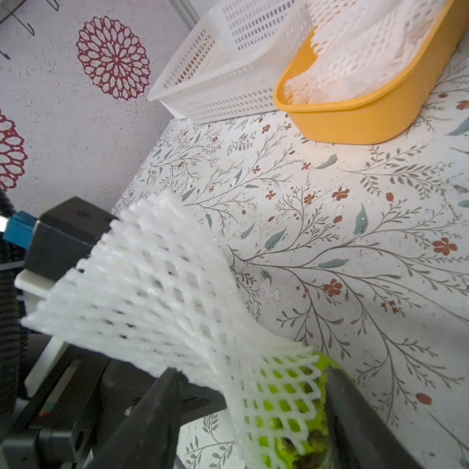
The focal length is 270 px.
Operator: How far should I advance the hand so its fingertips are level with the yellow tub @ (366,120), in cm?
Robot: 20.8 cm.
Operator: How much should the hand move in the plane at right angles to the fingers to point right at the yellow tub @ (366,120), in cm?
Robot: 10.5 cm right, 6.5 cm up.
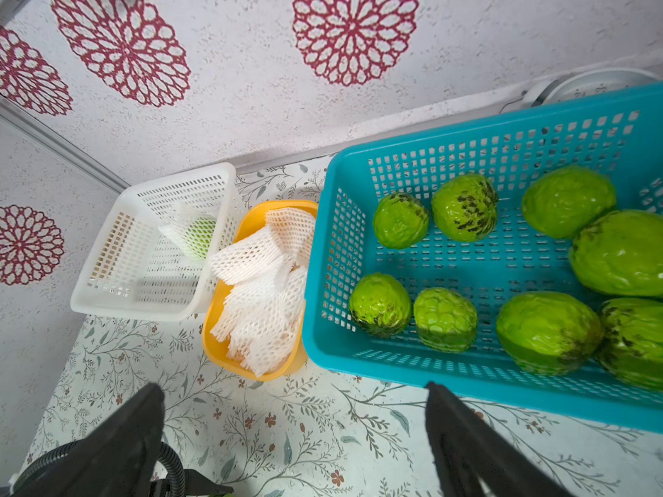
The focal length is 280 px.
Operator: How far should I advance the hand so its fingertips are level with the yellow bowl @ (216,349), in cm?
Robot: 23.4 cm.
Operator: How much should the hand move in the plane at right angles to the fingers to point right at the teal basket @ (565,137), in cm?
Robot: 28.4 cm right, 5.0 cm up.
